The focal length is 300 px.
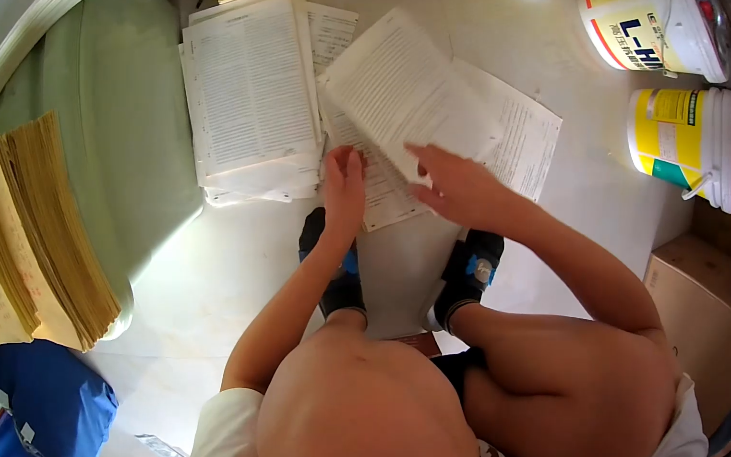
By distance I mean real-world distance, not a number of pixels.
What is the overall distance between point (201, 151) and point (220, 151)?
0.04 meters

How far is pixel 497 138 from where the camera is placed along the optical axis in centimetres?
51.9

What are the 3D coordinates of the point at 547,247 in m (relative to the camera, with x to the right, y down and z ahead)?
(0.212, 0.021, 0.294)

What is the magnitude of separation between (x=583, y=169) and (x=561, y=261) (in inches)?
23.93

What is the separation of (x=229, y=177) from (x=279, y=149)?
0.11m

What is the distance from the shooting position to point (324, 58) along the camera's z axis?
1.458ft

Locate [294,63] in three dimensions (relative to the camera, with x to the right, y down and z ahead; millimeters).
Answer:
(-114, -275, 425)

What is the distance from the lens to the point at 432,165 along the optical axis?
341 mm

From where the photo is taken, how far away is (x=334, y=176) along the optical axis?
0.43 meters

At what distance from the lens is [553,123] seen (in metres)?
0.54

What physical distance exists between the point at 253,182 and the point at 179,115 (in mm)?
188

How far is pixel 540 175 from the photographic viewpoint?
56.8cm

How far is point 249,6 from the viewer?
38.2 centimetres

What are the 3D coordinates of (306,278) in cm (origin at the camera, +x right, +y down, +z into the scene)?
(-7.8, 6.6, 38.0)

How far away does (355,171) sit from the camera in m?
0.42

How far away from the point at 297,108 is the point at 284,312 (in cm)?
32.0

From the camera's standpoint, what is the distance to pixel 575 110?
2.092 feet
